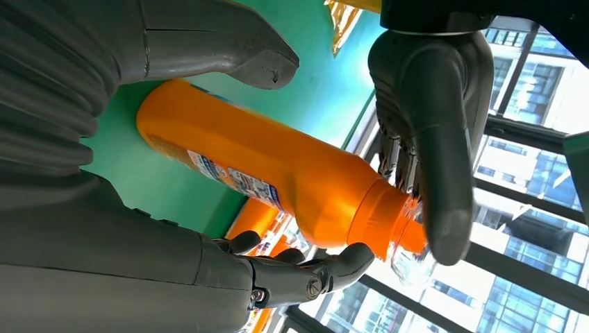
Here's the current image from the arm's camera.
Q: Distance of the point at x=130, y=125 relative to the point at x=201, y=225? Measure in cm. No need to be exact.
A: 19 cm
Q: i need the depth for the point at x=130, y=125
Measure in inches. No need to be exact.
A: 11 in
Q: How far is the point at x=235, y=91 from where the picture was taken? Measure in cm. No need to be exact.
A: 39 cm
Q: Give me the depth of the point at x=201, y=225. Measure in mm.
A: 430 mm
